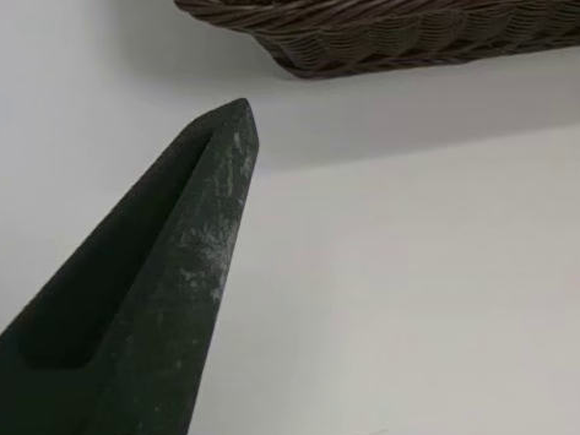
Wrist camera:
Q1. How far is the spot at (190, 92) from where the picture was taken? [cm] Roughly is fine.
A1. approximately 42 cm

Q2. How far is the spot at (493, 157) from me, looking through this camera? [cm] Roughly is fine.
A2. approximately 38 cm

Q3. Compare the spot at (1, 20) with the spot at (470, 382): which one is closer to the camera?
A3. the spot at (470, 382)

